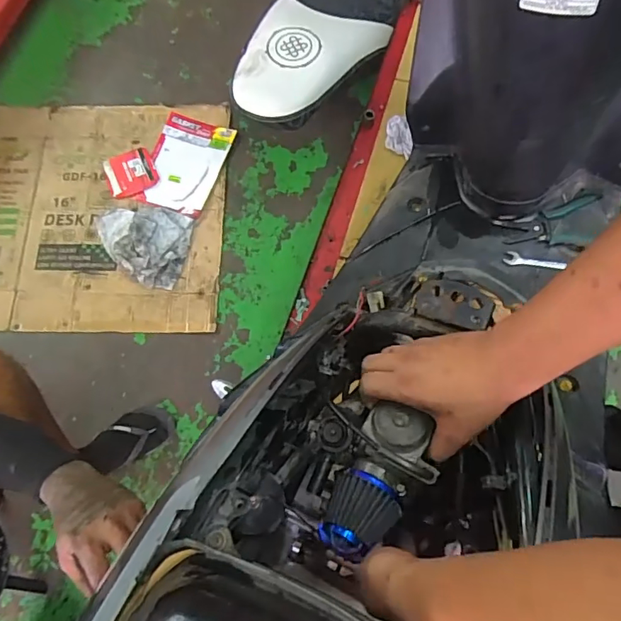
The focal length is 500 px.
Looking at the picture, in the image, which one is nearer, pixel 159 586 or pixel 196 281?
pixel 159 586

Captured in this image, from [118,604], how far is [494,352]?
329 millimetres

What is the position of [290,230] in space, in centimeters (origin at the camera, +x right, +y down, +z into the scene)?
(-5.1, -20.1, 124.4)

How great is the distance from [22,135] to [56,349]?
62.2cm

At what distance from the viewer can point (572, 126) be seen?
67.3 centimetres

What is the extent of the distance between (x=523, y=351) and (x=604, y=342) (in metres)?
0.06

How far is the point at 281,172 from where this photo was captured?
1296mm

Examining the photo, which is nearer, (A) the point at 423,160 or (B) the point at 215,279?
(A) the point at 423,160

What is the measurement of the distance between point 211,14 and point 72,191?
0.67m

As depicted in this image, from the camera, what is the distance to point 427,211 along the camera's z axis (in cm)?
84.6

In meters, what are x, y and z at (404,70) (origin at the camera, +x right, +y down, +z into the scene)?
(0.215, -0.547, 1.132)

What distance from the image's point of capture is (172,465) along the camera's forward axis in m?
1.09

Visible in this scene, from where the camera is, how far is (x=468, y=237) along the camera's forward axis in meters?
0.81

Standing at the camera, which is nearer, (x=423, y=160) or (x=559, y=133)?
(x=559, y=133)

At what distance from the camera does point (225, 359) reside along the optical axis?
3.785 ft

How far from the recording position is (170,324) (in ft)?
3.88

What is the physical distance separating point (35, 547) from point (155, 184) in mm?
875

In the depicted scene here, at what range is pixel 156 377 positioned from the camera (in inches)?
45.60

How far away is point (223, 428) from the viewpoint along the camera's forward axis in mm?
426

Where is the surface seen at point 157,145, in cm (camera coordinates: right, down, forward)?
(-40.7, -44.1, 132.3)

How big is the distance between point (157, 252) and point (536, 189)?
84.0cm

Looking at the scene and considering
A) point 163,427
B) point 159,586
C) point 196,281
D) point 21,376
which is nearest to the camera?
point 159,586

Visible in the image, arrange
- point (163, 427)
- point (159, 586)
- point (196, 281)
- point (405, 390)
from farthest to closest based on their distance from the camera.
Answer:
point (196, 281)
point (163, 427)
point (405, 390)
point (159, 586)
